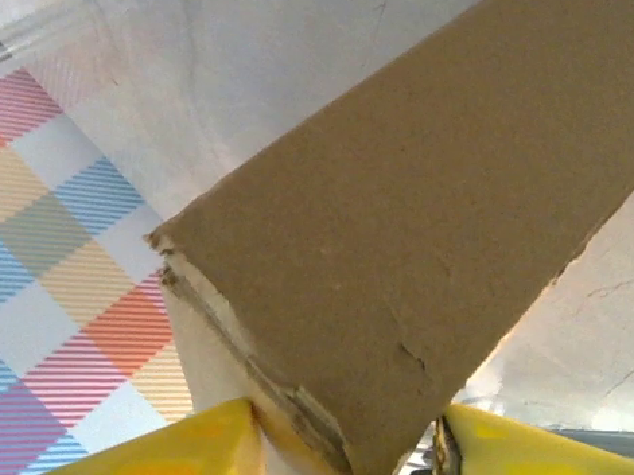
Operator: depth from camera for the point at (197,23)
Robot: Somewhere near 337 millimetres.
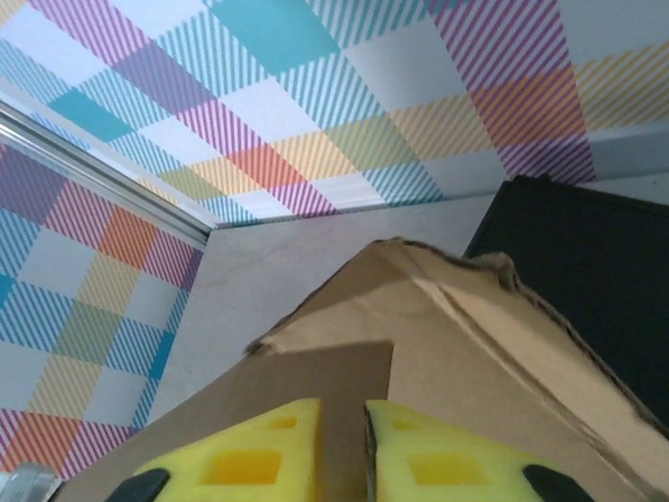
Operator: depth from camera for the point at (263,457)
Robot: Somewhere near 71 millimetres.
